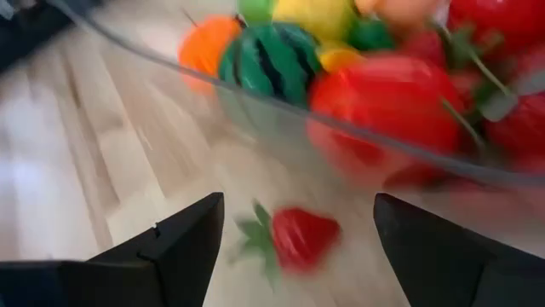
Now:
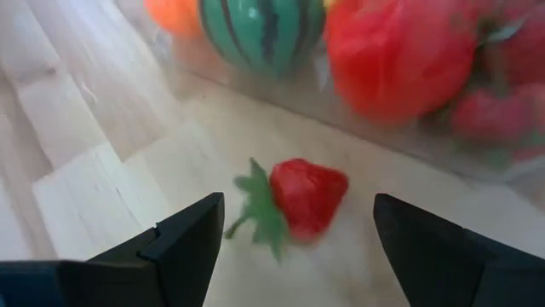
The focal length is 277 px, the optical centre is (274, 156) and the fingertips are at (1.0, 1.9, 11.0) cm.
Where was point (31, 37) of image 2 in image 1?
[108, 95]
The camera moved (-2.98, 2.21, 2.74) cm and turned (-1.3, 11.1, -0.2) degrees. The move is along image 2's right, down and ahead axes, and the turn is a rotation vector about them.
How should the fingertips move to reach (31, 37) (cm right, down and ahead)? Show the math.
Same point in image 1: (108, 95)
Lens distortion: small
With the camera's turn undone = (108, 95) rotated by (1.3, -11.1, 0.2) degrees = (23, 78)
Parallax in y = 78 − 37 = 41 px
Pixels from centre = 78 − 156 = -78 px
Depth = (focal length × move down − pixels from centre × move ahead) ÷ parallax = (277 × 2.21 − (-78) × 2.74) ÷ 41 = (612.17 − (-213.72)) ÷ 41 = 825.89 ÷ 41 = 20.1 cm
Right of the camera ≈ -17.9 cm
Down from the camera ≈ -8.8 cm
Offset = (right, down, depth) − fingertips = (-17.9, -8.8, 20.1) − (1.0, 1.9, 11.0) = (-18.9, -10.7, 9.1) cm
Between the fingers? no
